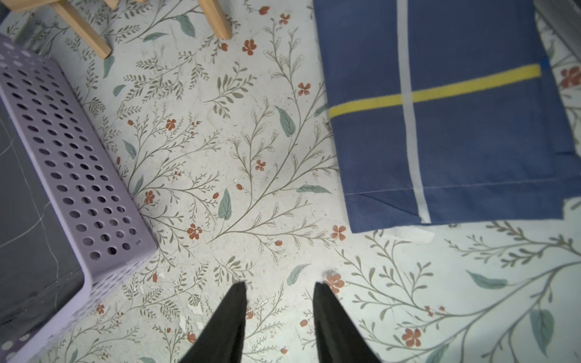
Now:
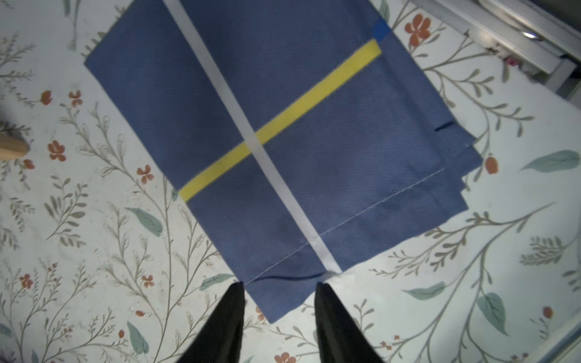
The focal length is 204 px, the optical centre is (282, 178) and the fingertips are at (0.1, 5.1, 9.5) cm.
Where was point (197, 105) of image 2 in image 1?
[379, 55]
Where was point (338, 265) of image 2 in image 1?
[429, 215]
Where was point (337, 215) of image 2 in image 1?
[445, 179]
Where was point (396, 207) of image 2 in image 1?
[500, 191]
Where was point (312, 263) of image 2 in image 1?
[411, 203]
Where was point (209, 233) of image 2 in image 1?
[340, 145]
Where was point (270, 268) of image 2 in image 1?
[374, 192]
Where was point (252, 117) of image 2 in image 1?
[414, 80]
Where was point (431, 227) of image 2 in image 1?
[522, 220]
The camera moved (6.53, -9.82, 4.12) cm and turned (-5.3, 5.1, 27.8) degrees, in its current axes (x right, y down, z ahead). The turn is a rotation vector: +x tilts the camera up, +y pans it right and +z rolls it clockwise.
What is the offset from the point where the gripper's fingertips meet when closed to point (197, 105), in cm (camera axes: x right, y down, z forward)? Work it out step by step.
Same point in image 1: (379, 55)
Lens distortion: small
With the camera's turn undone = (379, 55) rotated by (5.3, -5.1, -27.8) degrees = (289, 3)
Disparity in y = 3 - 105 = -102 px
Pixels from centre = 3 - 178 = -175 px
Depth = (focal length * move down - pixels from centre * move ahead) / disparity = (204 * (-9.82) - (-175) * 4.12) / (-102) = (-2003.28 - (-721)) / (-102) = -1282.28 / (-102) = 12.6 cm
Right of the camera: about -5.2 cm
Down from the camera: about -4.2 cm
From the fingertips = (right, down, depth) - fingertips = (-5.2, -4.2, 12.6) - (0.1, 5.1, 9.5) = (-5.3, -9.3, 3.1) cm
Is that point where the fingertips would close? no
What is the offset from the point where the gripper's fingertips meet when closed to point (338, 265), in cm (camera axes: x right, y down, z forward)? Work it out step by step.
Same point in image 1: (429, 215)
Lens distortion: small
With the camera's turn undone = (429, 215) rotated by (5.3, -5.1, -27.8) degrees = (400, 131)
Disparity in y = 131 - 265 = -134 px
Pixels from centre = 131 - 178 = -47 px
Depth = (focal length * move down - pixels from centre * move ahead) / disparity = (204 * (-9.82) - (-47) * 4.12) / (-134) = (-2003.28 - (-193.64)) / (-134) = -1809.64 / (-134) = 13.5 cm
Right of the camera: about 3.7 cm
Down from the camera: about 5.4 cm
From the fingertips = (right, down, depth) - fingertips = (3.7, 5.4, 13.5) - (0.1, 5.1, 9.5) = (3.6, 0.3, 4.0) cm
Is that point where the fingertips would close? no
